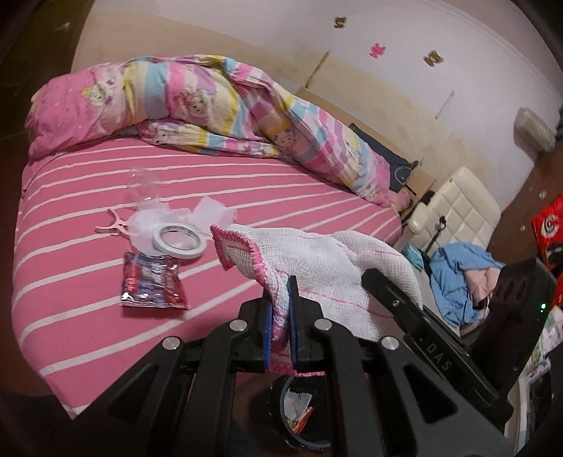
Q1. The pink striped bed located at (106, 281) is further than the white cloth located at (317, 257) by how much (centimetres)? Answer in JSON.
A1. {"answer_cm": 9.8}

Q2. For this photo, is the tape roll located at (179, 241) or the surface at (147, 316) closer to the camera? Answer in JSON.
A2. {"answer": "surface at (147, 316)"}

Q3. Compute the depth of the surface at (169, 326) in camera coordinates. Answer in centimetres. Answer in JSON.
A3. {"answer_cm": 27.1}

